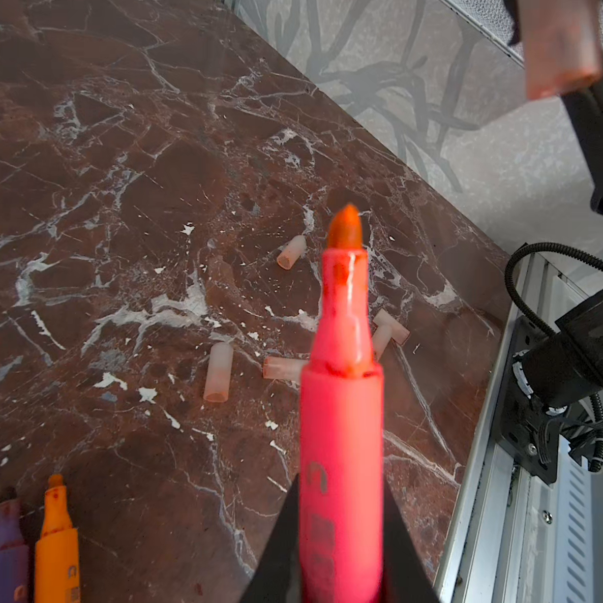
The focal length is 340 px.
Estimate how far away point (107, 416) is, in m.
0.201
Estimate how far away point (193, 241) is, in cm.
29.8
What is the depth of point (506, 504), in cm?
29.2
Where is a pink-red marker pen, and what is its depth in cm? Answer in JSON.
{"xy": [342, 381], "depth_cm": 5.7}
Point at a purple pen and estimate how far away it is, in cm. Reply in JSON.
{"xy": [3, 572], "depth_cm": 14.4}
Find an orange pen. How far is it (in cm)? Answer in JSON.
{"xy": [57, 546], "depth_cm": 15.5}
